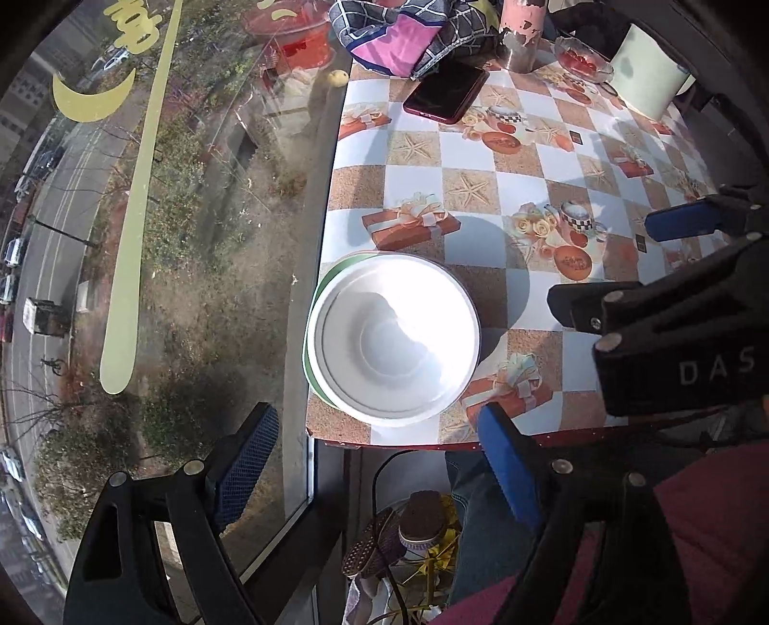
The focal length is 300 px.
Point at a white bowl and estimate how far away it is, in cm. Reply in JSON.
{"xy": [394, 339], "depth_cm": 25.0}
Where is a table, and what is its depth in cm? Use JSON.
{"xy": [567, 159], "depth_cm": 26.4}
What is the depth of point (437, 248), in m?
0.267
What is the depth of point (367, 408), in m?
0.225
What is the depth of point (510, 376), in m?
0.245
